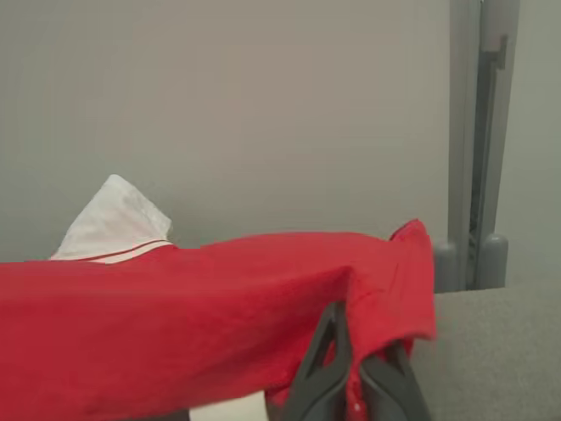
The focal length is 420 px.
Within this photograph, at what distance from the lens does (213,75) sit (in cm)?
53.6

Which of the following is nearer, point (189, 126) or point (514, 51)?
point (514, 51)

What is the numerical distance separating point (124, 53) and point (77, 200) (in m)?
0.238

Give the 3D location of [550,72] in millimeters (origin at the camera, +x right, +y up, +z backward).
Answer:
(297, 155, -446)

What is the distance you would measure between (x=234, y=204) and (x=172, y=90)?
0.160m

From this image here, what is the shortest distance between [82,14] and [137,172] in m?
0.189

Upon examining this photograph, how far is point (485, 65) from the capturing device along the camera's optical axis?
459 millimetres

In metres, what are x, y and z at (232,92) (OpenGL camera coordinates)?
(-0.053, 0.137, -0.539)

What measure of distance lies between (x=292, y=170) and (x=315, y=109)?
86mm

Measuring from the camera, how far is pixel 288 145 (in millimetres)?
554

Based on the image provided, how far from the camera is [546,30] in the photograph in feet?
1.411

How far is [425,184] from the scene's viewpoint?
0.536 meters

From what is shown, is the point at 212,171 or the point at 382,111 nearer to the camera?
the point at 382,111

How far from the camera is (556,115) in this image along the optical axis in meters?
0.463

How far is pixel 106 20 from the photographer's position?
53.4 cm

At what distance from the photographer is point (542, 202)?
20.21 inches

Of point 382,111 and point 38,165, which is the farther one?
point 38,165

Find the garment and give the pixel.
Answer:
[61, 335]
